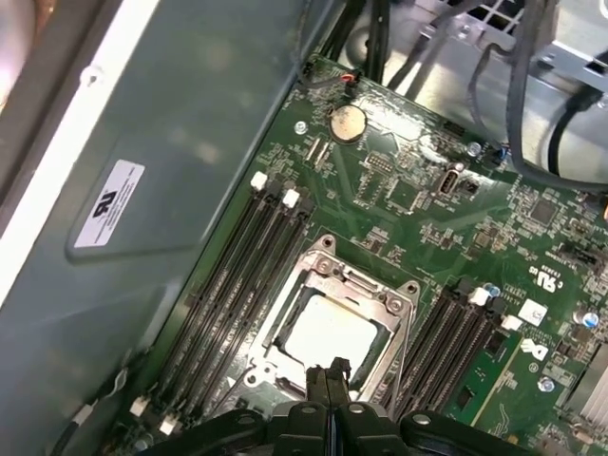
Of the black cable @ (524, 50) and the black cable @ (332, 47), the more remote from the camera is the black cable @ (332, 47).
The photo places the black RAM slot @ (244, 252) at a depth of 8.8 inches.
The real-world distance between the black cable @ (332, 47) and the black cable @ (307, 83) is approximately 2.0 inches.
